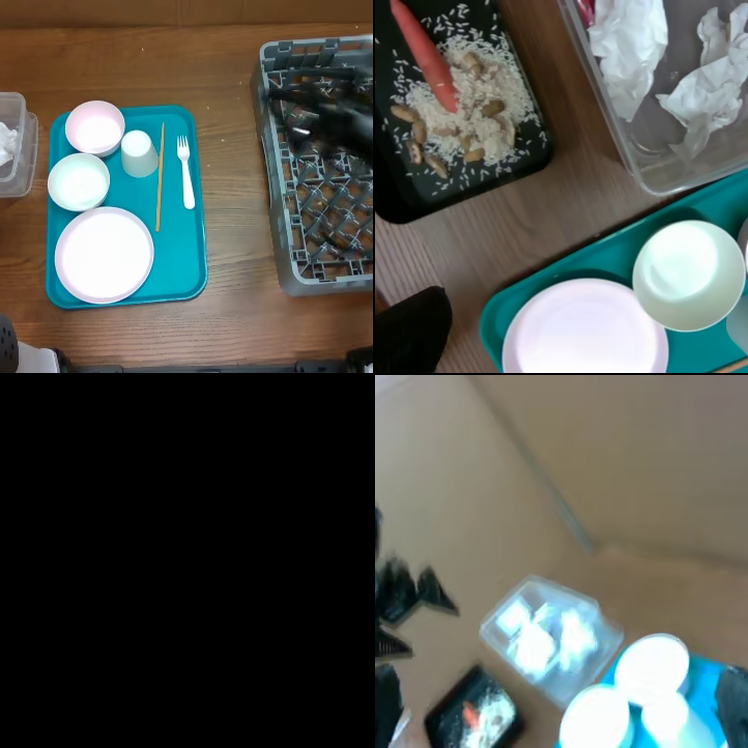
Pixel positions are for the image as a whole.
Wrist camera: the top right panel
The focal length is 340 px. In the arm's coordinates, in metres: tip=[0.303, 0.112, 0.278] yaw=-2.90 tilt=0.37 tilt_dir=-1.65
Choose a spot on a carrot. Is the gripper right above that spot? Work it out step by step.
Carrot: at (424, 52)
Going straight down, the gripper lands at: (579, 189)
Error right in the image ≈ -0.150 m
Error up in the image ≈ 0.137 m
Image right, in the arm's axes = (cos(yaw), sin(yaw)) = (cos(-2.90), sin(-2.90)) = (-0.971, -0.239)
Image up, in the arm's axes = (-sin(yaw), cos(yaw)) = (0.239, -0.971)
Move = error right * image right + error up * image up = -0.150 * (-0.971, -0.239) + 0.137 * (0.239, -0.971) = (0.178, -0.097) m
Target = tip + move = (0.303, 0.112) + (0.178, -0.097) = (0.481, 0.015) m
Distance to move = sqrt(0.178^2 + (-0.097)^2) = 0.203 m
Lined up (within 0.02 m)? 0.203 >= 0.02, so no
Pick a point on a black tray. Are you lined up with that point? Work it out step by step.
Black tray: at (382, 184)
Going straight down, the gripper lands at: (579, 189)
Error right in the image ≈ -0.203 m
Error up in the image ≈ 0.008 m
Image right, in the arm's axes = (cos(yaw), sin(yaw)) = (cos(-2.90), sin(-2.90)) = (-0.971, -0.239)
Image up, in the arm's axes = (-sin(yaw), cos(yaw)) = (0.239, -0.971)
Move = error right * image right + error up * image up = -0.203 * (-0.971, -0.239) + 0.008 * (0.239, -0.971) = (0.199, 0.041) m
Target = tip + move = (0.303, 0.112) + (0.199, 0.041) = (0.502, 0.153) m
Distance to move = sqrt(0.199^2 + 0.041^2) = 0.203 m
Lined up (within 0.02 m)? 0.203 >= 0.02, so no
